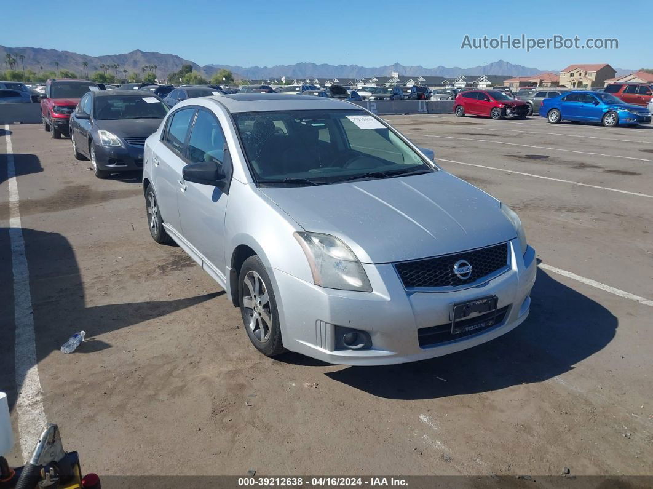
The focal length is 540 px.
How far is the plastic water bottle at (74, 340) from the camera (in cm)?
401.6
